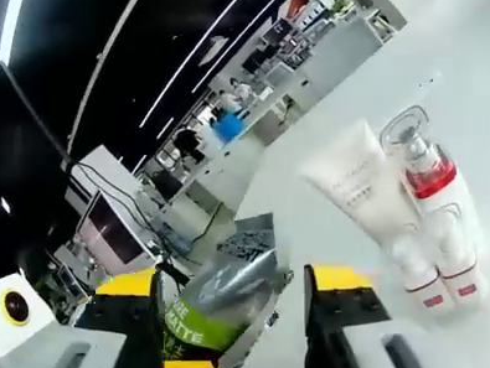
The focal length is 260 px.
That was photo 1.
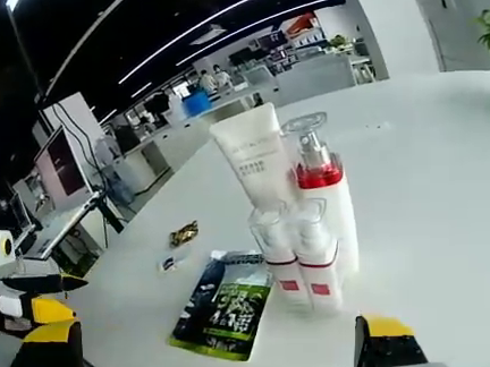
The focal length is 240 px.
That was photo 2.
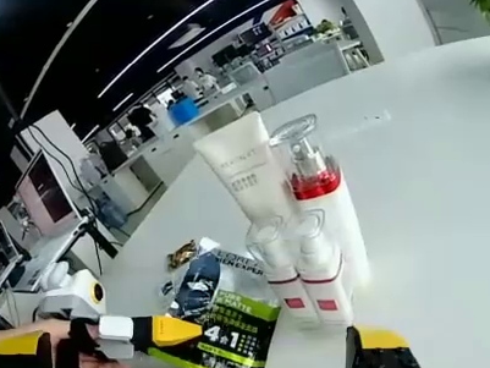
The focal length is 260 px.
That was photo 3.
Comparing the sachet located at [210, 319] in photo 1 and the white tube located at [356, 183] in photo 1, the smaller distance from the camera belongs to the sachet.
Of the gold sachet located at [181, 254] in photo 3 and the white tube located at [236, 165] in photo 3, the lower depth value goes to the white tube.
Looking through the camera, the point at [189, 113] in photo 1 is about 194.9 inches away.
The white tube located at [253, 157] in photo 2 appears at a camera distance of 7.8 inches.
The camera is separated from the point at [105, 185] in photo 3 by 128.9 inches.
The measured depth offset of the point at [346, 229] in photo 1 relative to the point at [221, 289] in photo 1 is 10.4 inches.
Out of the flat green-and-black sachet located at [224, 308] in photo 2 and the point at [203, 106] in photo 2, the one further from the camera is the point at [203, 106] in photo 2.
